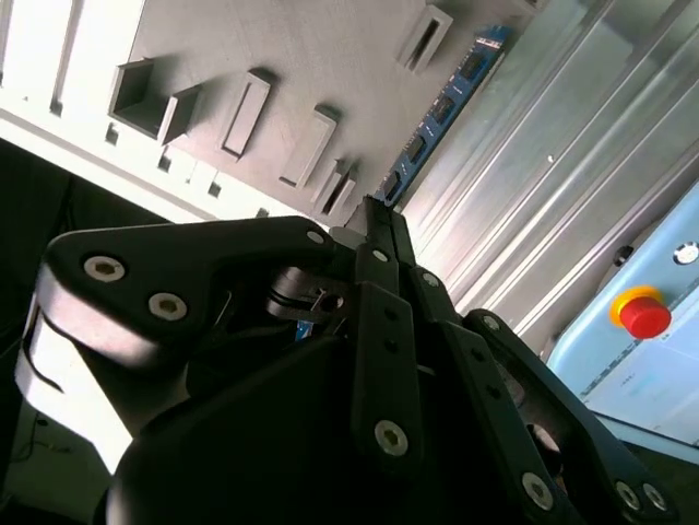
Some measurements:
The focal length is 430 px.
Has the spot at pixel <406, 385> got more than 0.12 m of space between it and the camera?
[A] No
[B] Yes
A
